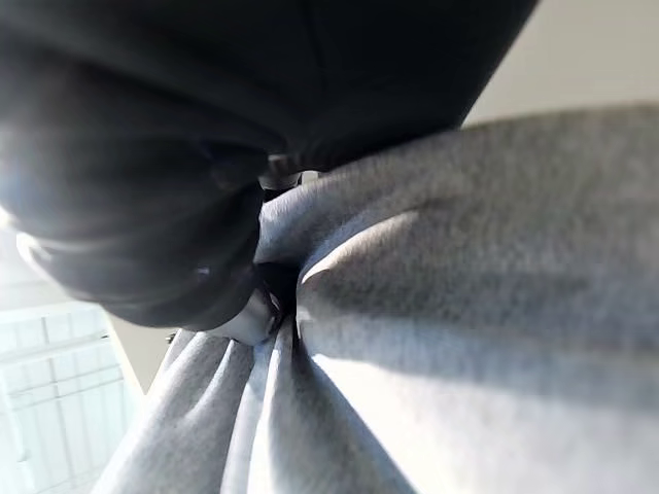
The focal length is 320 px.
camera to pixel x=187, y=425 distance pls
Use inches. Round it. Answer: That's 3 in.
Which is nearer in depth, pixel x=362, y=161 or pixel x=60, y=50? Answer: The closer one is pixel x=60, y=50.
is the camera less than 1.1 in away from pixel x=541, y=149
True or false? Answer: false
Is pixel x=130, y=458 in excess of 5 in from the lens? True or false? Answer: false
